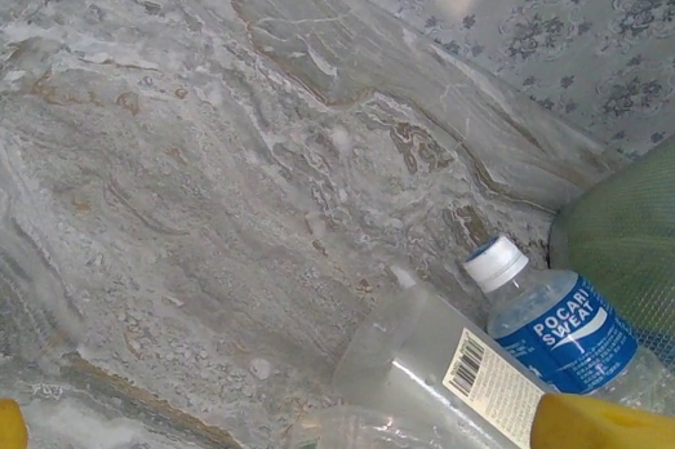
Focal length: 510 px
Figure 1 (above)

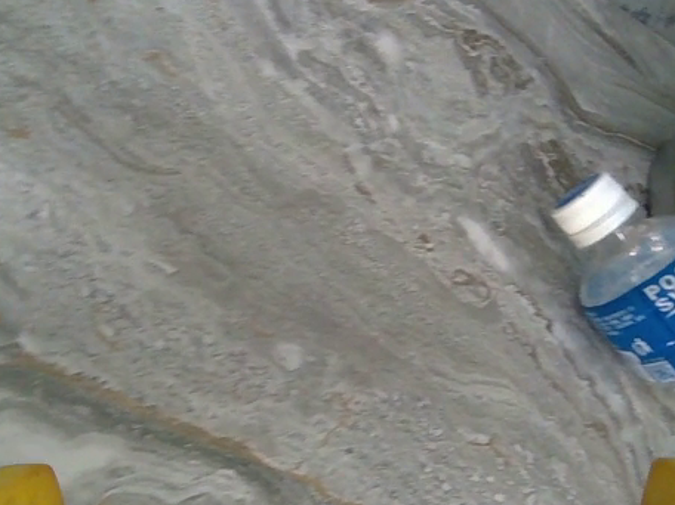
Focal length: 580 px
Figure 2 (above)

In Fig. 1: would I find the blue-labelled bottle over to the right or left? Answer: right
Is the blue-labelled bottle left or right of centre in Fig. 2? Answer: right
